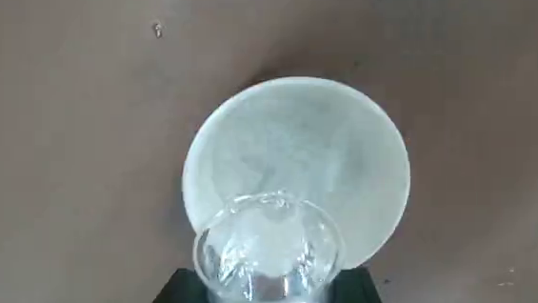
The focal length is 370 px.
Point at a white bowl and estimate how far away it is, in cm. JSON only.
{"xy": [310, 137], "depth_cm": 22.2}
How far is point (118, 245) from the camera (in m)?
0.249
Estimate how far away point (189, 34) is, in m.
0.205
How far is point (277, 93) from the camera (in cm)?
17.5
